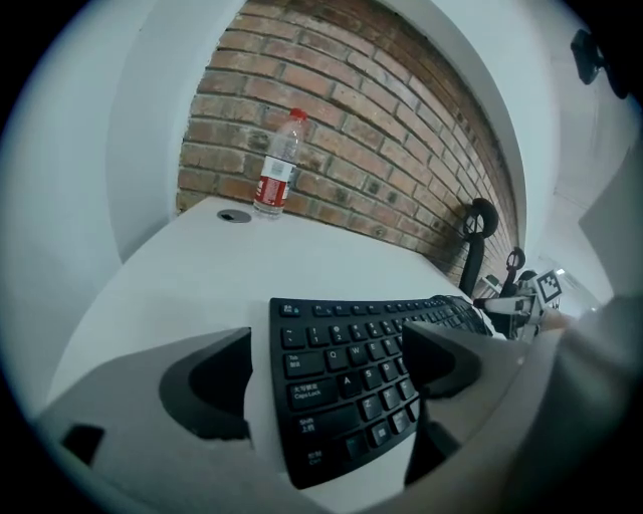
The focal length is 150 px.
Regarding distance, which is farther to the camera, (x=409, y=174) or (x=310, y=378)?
(x=409, y=174)

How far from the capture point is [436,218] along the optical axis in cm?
53.6

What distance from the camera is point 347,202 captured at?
0.411m

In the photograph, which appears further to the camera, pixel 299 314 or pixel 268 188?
pixel 268 188

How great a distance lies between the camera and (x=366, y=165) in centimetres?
36.5

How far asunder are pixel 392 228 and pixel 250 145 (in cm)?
48.4

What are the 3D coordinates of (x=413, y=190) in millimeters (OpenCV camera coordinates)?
(290, -212, 441)

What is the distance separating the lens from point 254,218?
291 mm

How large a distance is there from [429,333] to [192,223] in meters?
0.317

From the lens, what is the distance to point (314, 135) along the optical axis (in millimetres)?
298

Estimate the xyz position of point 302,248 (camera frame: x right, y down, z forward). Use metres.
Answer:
(-0.040, -0.010, 0.266)

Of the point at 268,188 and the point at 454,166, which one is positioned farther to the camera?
the point at 454,166

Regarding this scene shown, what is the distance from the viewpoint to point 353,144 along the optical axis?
32.8cm

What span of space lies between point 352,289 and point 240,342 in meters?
0.167

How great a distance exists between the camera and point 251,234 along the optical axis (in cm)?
23.9

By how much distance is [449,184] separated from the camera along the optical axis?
0.462 m

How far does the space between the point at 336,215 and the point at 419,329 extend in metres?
0.380

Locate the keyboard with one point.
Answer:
[346, 408]
